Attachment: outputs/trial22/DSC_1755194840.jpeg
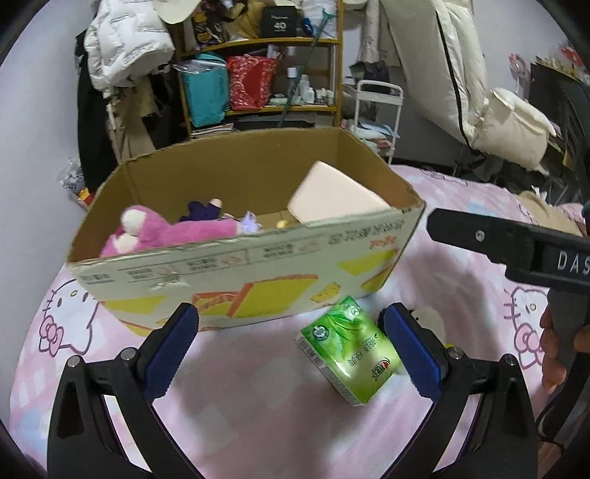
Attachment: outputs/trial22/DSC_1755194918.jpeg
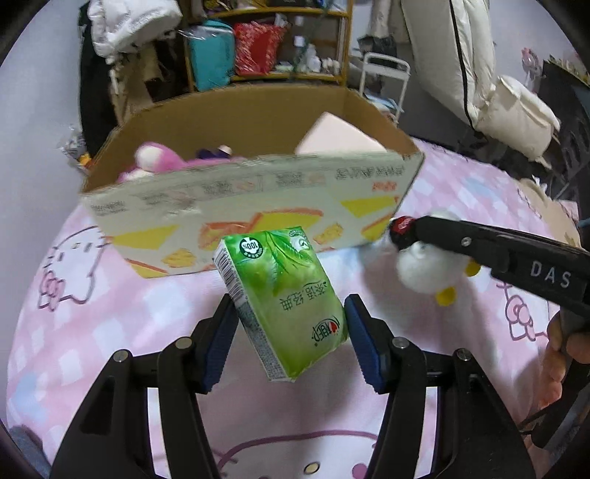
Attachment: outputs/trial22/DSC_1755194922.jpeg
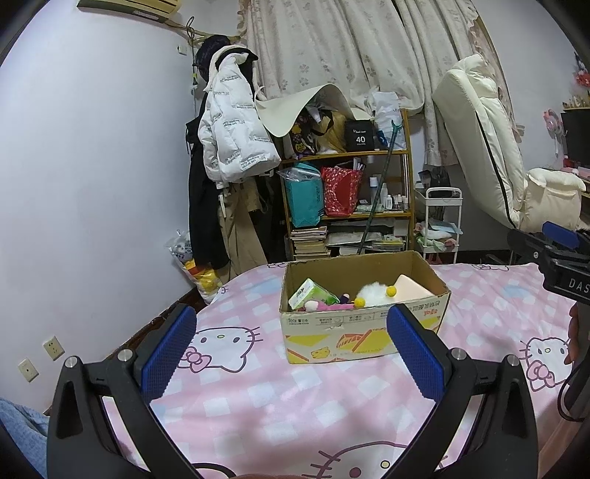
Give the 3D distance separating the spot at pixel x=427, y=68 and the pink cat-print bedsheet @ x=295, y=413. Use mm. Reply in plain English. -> Looks like 1586 mm.
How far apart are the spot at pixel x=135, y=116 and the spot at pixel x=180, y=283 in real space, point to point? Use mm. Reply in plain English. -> Looks like 996 mm.
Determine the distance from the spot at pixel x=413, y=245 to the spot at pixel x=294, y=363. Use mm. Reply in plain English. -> 1038 mm
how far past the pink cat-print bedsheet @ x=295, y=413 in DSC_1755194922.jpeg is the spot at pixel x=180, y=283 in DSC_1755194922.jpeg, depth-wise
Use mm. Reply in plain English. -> 980 mm farther.
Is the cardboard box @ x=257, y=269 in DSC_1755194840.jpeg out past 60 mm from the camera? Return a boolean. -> true
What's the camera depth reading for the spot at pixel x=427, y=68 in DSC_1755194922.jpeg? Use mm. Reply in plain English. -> The camera is 859 mm from the spot at pixel x=427, y=68 in DSC_1755194922.jpeg.
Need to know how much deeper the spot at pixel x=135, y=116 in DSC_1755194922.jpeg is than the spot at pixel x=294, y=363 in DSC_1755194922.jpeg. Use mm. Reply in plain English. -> Around 551 mm deeper.
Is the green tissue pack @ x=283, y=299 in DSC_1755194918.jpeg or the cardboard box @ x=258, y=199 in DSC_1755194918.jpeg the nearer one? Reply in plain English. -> The green tissue pack, it seems.
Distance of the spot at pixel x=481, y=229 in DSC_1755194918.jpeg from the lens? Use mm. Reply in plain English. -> Looks like 86 mm.
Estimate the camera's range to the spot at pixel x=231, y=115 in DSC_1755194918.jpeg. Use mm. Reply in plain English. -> It's roughly 216 mm from the lens.
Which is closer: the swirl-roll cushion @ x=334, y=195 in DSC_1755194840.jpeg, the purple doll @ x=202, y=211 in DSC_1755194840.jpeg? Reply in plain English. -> The swirl-roll cushion.
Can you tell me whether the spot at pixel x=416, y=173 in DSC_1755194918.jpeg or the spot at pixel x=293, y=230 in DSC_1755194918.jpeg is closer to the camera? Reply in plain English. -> That would be the spot at pixel x=293, y=230 in DSC_1755194918.jpeg.
